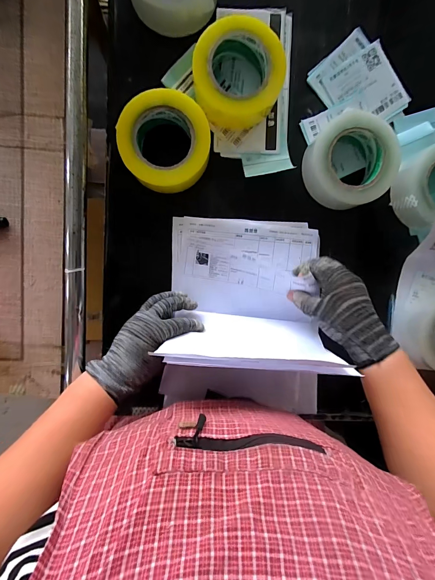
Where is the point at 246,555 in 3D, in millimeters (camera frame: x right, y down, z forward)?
(17, 159, 179)

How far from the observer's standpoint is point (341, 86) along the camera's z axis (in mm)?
444

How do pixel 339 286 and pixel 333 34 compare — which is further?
pixel 333 34

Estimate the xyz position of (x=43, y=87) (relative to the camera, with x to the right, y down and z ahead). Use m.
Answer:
(-0.229, -0.266, 0.392)

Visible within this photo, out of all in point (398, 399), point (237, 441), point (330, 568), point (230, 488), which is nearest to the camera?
point (330, 568)

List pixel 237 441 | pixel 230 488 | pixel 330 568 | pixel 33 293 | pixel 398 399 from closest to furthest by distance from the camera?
pixel 330 568, pixel 230 488, pixel 237 441, pixel 398 399, pixel 33 293

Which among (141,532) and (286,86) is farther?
(286,86)

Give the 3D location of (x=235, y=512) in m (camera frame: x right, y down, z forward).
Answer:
(0.012, 0.148, 0.198)

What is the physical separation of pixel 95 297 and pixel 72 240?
10.7cm

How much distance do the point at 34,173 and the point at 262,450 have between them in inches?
17.20

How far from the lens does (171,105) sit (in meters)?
0.39

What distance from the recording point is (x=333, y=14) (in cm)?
44.0

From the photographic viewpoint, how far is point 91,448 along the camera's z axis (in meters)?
0.26

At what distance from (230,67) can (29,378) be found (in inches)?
21.25

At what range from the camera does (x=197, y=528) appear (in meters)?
0.19

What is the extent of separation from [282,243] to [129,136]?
10.38 inches

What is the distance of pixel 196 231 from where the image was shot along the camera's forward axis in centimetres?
45.5

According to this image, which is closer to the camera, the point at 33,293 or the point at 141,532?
the point at 141,532

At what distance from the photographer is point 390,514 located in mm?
207

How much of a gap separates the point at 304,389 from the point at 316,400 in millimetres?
29

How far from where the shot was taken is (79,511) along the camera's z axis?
0.665 ft

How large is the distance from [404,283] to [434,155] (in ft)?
0.63

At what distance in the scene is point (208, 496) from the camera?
0.21m
